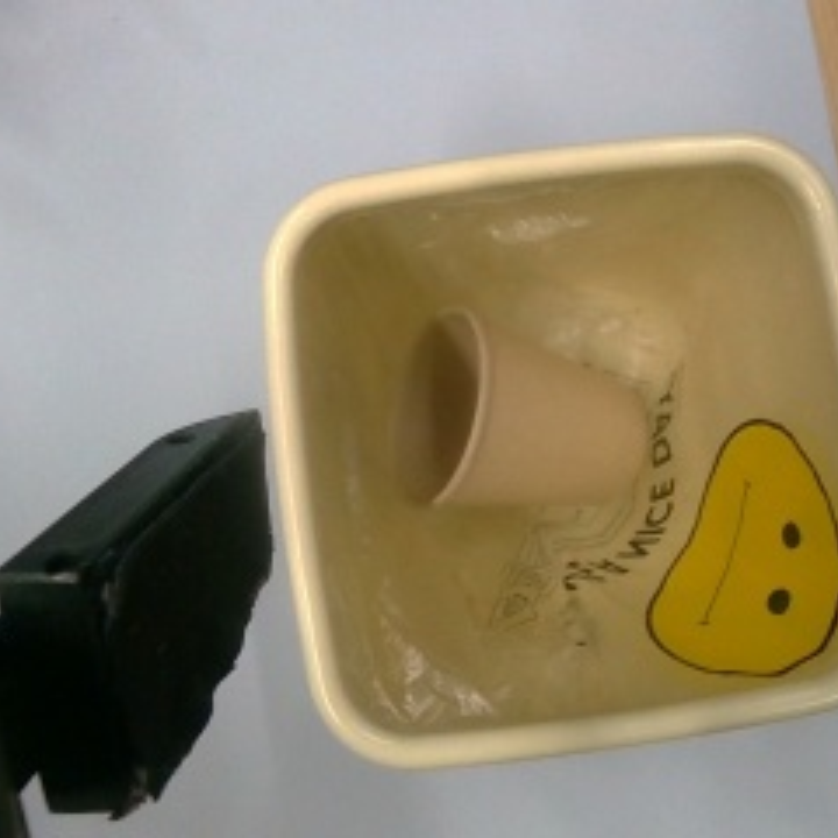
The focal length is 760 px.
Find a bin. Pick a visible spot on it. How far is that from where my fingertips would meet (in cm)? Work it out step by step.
Where the fingertips would meet: at (565, 462), depth: about 11.2 cm
Bin: at (288, 333), depth: about 19.9 cm
Forward = object depth - fingertip depth = 19.9 - 11.2 = 8.7 cm
Right of the fingertips: about -6.6 cm
Down from the fingertips: about -2.9 cm
Straight-line distance = sqrt(forward^2 + right^2 + down^2) = sqrt(8.7^2 + (-6.6)^2 + (-2.9)^2) = 11.3 cm
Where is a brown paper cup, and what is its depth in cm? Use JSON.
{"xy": [518, 434], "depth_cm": 26.4}
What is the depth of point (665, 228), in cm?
26.1
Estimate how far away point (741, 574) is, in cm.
25.2
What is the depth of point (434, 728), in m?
0.20
